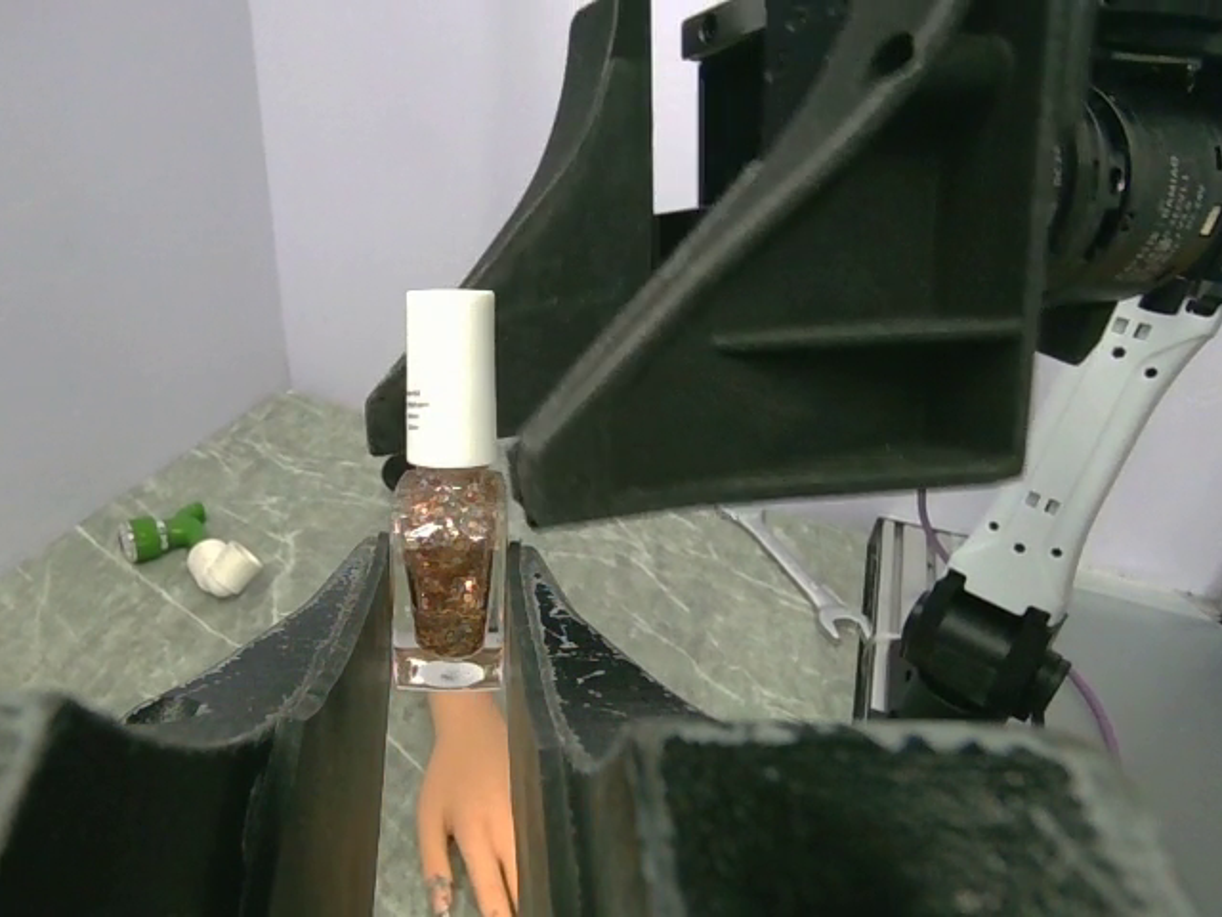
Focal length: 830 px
The span of the white cap at pixel (451, 375) along its longest direction is 3.1 centimeters.
Weighing the white cap at pixel (451, 375) against the silver spanner at pixel (781, 564) for camera distance, the nearer is the white cap.
The white cap at pixel (451, 375) measures 1.6 centimeters across.
